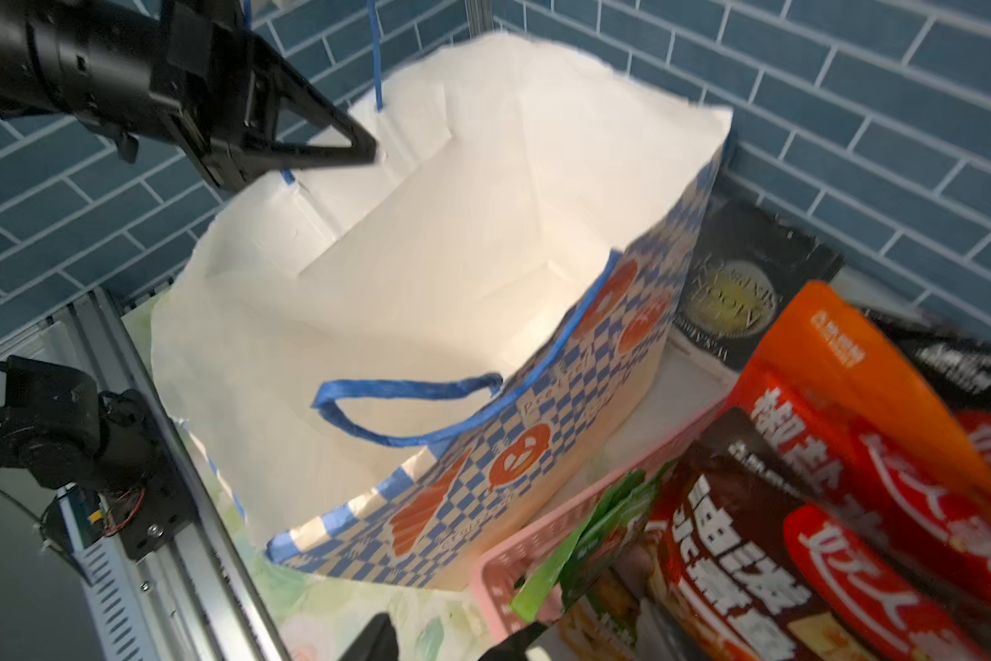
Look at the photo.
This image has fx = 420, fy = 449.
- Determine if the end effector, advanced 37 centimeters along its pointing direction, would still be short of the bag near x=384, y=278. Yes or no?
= no
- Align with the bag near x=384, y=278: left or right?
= left
